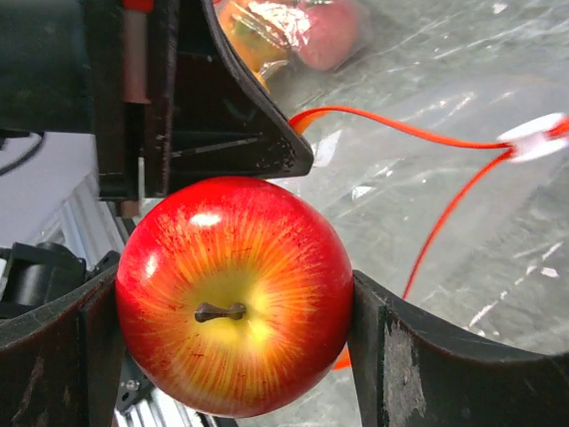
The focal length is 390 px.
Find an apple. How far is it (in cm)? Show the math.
Position in the image: (235, 306)
Opposite edges: (150, 212), (319, 381)
Size in the image = √((319 − 150)² + (381 − 212)²) = 239 px
Real size ≈ 7.1 cm
Depth = focal length × real size ÷ size in the image = 390 × 7.1 ÷ 239 = 11.6 cm
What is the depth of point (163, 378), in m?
0.11
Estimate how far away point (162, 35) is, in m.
0.12
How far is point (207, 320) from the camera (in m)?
0.11
